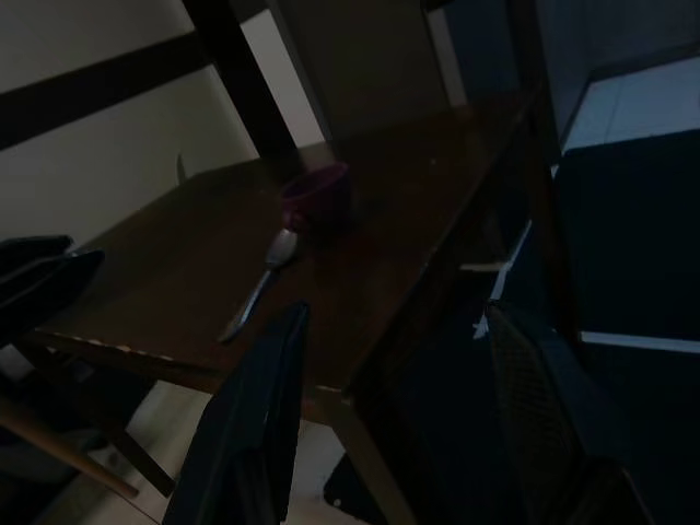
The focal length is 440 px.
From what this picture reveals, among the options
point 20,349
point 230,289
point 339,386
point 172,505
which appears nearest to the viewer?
point 172,505

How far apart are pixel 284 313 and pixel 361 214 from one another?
458mm

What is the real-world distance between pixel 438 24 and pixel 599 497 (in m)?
1.331

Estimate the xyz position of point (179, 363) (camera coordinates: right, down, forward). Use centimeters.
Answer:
(-16.3, 10.4, 42.8)

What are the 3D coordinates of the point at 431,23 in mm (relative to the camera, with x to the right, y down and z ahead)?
(224, -633, 1210)

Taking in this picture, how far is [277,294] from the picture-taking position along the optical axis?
464mm

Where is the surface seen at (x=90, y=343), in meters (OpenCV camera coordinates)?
(-0.329, 0.112, 0.563)

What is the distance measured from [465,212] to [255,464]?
42.4 cm

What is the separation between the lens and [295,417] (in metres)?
0.085

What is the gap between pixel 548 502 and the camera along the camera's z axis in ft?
0.244

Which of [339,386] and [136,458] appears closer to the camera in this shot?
[339,386]

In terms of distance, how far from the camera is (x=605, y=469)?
0.211 ft

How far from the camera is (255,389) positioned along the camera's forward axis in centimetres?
7.4

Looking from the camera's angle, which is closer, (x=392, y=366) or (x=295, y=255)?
(x=392, y=366)

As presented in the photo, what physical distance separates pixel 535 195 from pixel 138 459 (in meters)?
1.119

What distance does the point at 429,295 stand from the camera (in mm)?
392

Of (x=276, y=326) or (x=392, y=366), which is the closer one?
(x=276, y=326)

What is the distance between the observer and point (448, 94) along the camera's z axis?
128.7 centimetres

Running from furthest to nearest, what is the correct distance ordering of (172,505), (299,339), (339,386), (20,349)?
(20,349) → (339,386) → (299,339) → (172,505)

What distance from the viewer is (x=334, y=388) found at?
0.301 metres

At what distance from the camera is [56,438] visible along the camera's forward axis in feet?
3.799

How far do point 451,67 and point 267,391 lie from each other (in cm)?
132.0

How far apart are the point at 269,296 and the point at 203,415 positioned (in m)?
0.398
